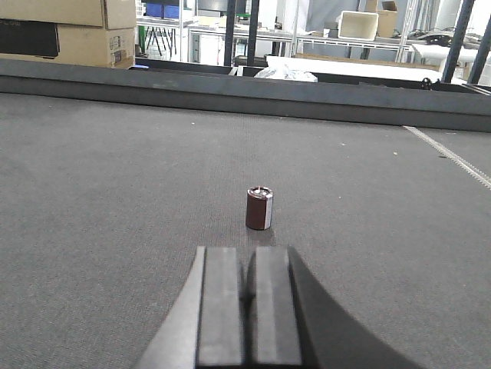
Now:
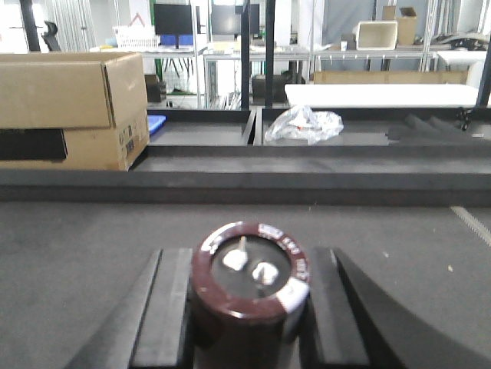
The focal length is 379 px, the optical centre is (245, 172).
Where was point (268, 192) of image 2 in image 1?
[245, 101]
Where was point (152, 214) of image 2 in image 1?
[137, 109]
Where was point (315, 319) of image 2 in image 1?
on the gripper
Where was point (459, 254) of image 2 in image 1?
[404, 148]
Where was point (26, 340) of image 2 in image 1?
[23, 162]
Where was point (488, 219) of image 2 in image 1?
[433, 133]
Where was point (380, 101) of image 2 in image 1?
[355, 73]
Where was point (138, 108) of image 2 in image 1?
[128, 23]
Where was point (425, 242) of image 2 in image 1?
[377, 141]
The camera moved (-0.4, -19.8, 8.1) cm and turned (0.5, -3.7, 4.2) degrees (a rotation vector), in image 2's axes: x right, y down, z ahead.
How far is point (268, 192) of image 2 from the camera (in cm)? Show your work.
Match in image 1: (245, 101)
Lens distortion: small
Corrected for the turn = (245, 101) rotated by (-0.5, 3.7, -4.2) degrees = (264, 104)
Disparity in y = 104 - 192 = -88 px
Pixels from centre = 104 - 172 = -68 px
Depth = (focal length × move down - pixels from centre × move ahead) / disparity = (379 × (-19.8) - (-68) × 8.1) / (-88) = (-7504.2 - (-550.8)) / (-88) = -6953.4 / (-88) = 79.0 cm
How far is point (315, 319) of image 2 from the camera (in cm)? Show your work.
Match in image 1: it moves with the camera, so can't triangulate
Depth by eye ≈ 8.3 cm
